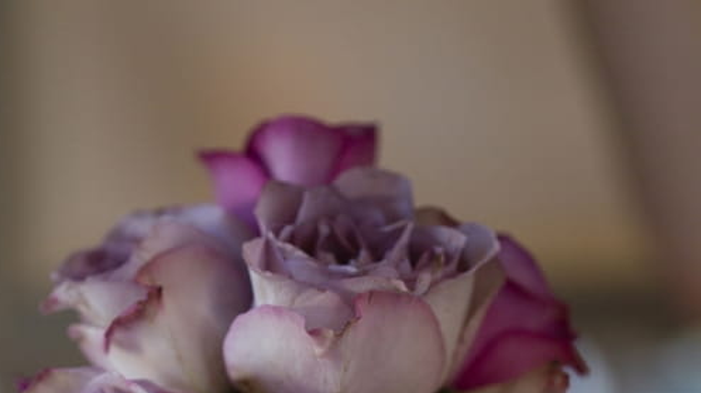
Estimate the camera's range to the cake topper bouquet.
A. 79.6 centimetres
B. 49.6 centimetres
A
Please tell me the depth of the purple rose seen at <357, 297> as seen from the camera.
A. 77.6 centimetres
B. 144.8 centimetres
A
